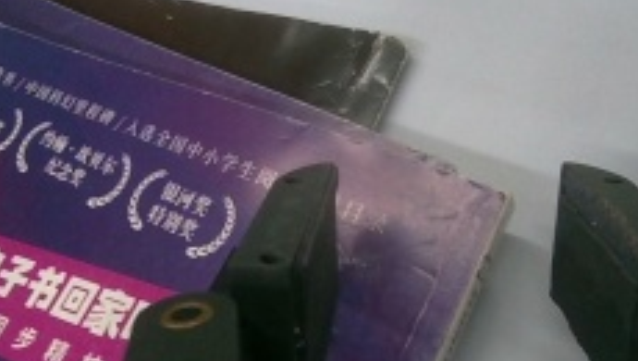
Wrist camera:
(1) Verify: the point at column 572, row 334 has smaller depth from the camera than the point at column 497, row 129. Write 1 for yes and 0 for no.
Solution: 1
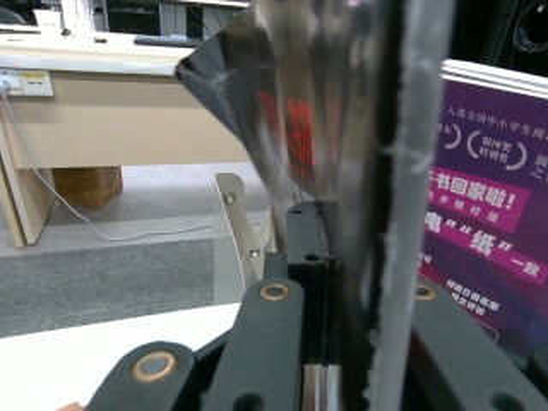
(2) Verify: the point at column 62, row 317 has smaller depth from the camera than the point at column 538, row 286. Write 1 for yes and 0 for no.
Solution: 0
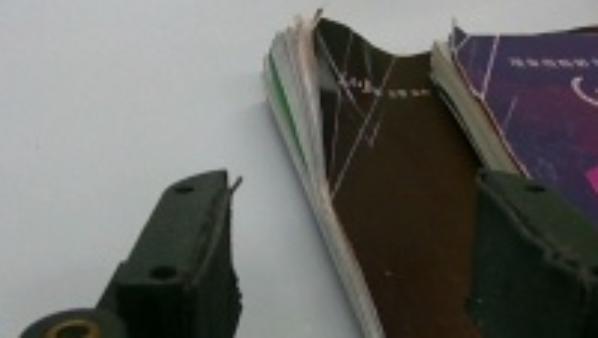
(3) Verify: the point at column 396, row 309 has smaller depth from the camera than the point at column 426, row 16. Write 1 for yes and 0 for no.
Solution: 1
